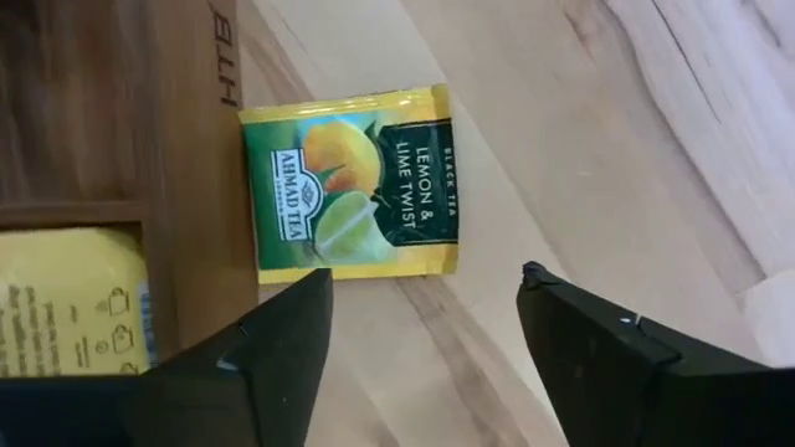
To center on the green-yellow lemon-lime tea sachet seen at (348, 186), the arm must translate left.
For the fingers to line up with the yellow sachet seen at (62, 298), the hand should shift 91 millimeters left.
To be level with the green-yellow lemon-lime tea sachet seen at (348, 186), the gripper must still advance 46 millimeters.
